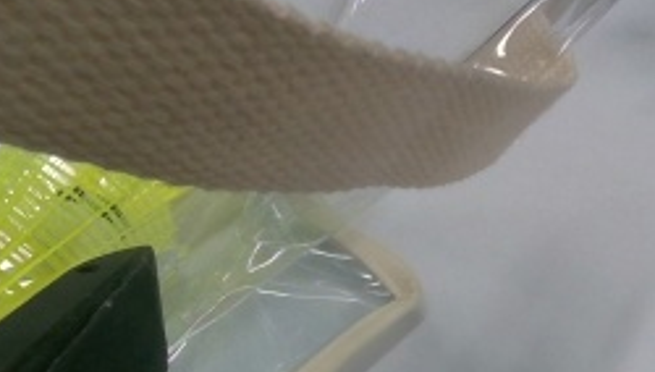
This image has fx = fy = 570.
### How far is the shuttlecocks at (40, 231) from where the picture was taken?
Around 177 millimetres.

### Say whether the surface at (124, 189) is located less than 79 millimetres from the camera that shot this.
No

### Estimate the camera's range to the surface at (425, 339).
I'd say 189 millimetres.

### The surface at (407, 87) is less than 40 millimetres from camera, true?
No

